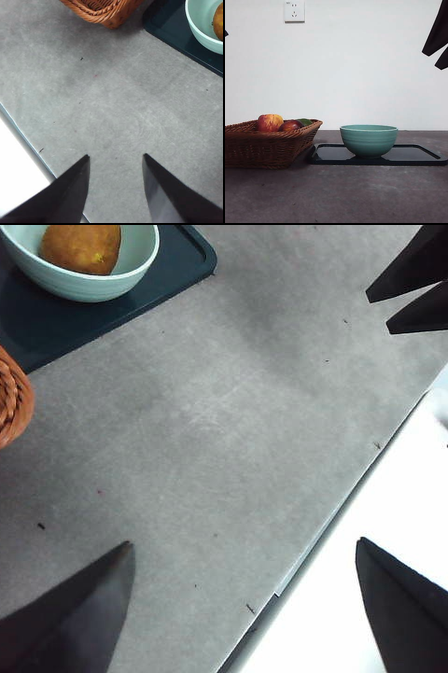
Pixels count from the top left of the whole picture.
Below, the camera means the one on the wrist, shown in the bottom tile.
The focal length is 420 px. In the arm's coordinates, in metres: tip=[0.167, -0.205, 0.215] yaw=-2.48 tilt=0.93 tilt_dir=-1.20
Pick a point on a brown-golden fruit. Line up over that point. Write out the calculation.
Brown-golden fruit: at (82, 245)
Going straight down, the gripper lands at: (144, 631)
Offset right in the picture ≈ -0.088 m
Offset up in the picture ≈ 0.265 m
Picture right, in the arm's axes = (cos(yaw), sin(yaw)) = (cos(-2.48), sin(-2.48)) = (-0.789, -0.614)
Picture up, in the arm's axes = (-sin(yaw), cos(yaw)) = (0.614, -0.789)
Move = offset right * picture right + offset up * picture up = -0.088 * (-0.789, -0.614) + 0.265 * (0.614, -0.789) = (0.232, -0.155) m
Target = tip + move = (0.167, -0.205) + (0.232, -0.155) = (0.399, -0.360) m
Length of the move = sqrt(0.232^2 + (-0.155)^2) = 0.279 m
Already lined up (within 0.02 m)? 0.279 >= 0.02, so no
